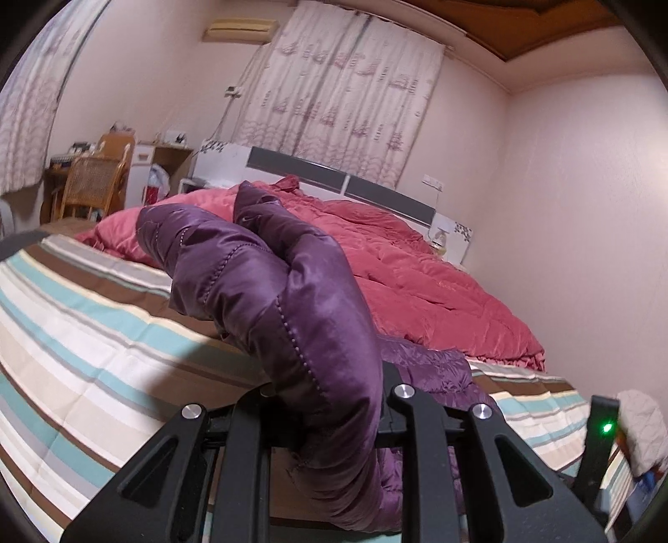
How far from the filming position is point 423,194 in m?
2.29

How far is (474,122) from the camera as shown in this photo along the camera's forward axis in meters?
2.01

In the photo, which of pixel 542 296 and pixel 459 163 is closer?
pixel 542 296

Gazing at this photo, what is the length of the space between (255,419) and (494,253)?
96.67 inches

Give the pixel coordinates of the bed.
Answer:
(84, 334)

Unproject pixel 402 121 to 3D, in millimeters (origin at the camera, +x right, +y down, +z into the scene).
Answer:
(624, -1483, 1986)

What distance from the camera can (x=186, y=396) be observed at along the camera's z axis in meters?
0.19

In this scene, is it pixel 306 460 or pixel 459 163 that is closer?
pixel 306 460

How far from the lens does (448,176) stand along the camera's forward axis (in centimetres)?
223.8

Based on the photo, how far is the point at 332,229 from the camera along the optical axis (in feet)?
3.78

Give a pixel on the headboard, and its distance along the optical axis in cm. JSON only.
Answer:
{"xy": [334, 180], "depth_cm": 212.9}

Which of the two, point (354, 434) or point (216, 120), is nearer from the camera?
point (354, 434)

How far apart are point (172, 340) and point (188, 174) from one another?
240.4 cm

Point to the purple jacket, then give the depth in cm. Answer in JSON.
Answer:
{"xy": [292, 301], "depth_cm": 6.6}

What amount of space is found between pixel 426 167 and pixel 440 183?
21.8 cm

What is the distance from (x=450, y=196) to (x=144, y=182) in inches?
108.60

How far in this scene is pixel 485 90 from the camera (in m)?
1.86

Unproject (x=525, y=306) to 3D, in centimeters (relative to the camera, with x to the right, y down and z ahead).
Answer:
(138.5, 17.4, 149.7)

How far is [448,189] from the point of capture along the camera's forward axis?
7.507ft

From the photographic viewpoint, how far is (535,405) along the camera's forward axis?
1.163 feet
